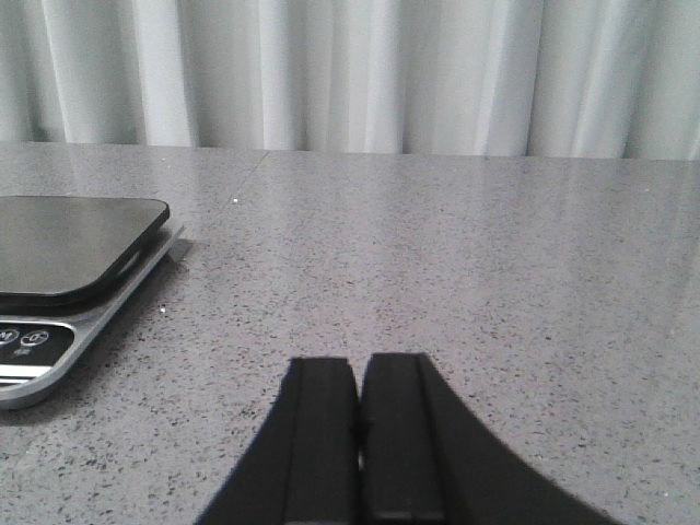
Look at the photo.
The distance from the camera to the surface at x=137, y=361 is 10.9 in.
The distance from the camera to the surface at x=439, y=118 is 27.2 in.
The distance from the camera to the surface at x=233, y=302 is 13.0 in.
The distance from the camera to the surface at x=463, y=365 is 10.9 in.
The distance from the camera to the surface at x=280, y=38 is 25.2 in.
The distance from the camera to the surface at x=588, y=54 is 25.3 in.
